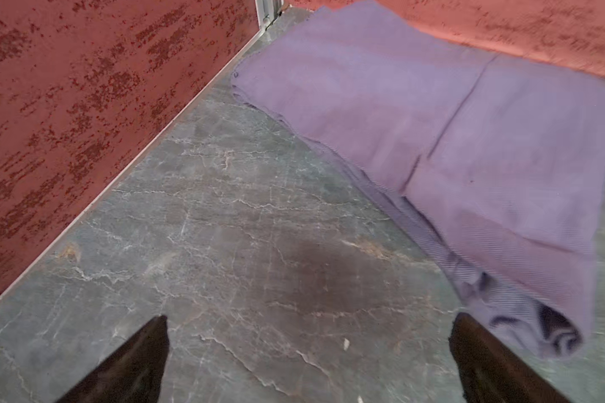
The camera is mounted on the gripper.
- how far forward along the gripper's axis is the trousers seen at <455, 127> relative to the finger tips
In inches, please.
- 8.4 inches
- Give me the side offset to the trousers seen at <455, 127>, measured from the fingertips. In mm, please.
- Right by 149 millimeters
